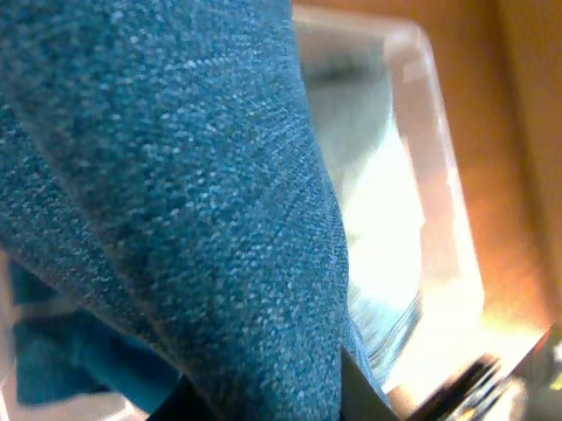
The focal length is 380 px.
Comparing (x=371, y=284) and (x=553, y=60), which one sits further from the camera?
(x=553, y=60)

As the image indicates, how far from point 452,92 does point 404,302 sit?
0.466 m

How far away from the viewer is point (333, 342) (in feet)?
0.235

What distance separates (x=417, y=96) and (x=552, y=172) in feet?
2.023

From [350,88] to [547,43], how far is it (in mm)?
699

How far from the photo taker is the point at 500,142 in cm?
75.8

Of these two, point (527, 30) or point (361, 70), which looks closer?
point (361, 70)

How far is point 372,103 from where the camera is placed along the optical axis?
0.320 meters

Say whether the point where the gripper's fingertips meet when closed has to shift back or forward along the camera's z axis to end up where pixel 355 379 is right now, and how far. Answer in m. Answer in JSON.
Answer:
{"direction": "back", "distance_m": 0.029}

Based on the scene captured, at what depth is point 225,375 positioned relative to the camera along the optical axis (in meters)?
0.062

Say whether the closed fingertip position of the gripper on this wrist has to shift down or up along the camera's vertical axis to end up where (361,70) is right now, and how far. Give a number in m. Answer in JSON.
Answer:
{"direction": "up", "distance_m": 0.151}

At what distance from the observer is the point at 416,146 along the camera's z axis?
381 millimetres

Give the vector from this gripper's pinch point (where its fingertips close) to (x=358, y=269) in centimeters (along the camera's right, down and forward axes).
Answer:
(6.4, 1.4, 21.3)

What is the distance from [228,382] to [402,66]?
0.378m

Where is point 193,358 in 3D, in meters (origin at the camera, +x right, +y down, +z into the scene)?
(-0.014, 0.024, 0.062)

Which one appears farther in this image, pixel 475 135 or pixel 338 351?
pixel 475 135

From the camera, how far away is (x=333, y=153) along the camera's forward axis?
0.290 m

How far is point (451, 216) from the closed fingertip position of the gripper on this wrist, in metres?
0.321

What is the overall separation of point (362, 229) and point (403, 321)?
0.097m

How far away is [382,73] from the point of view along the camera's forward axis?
334 millimetres

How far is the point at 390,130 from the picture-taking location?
0.337m

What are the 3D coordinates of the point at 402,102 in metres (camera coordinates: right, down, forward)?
(0.122, -0.109, 0.383)

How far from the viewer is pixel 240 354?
0.062 metres

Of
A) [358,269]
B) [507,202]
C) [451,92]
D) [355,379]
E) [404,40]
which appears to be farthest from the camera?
[507,202]

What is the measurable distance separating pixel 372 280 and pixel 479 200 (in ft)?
1.514

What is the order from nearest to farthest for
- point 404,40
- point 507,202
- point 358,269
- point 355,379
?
point 355,379 → point 358,269 → point 404,40 → point 507,202

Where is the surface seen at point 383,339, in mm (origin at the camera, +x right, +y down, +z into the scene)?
(86, 109, 321)
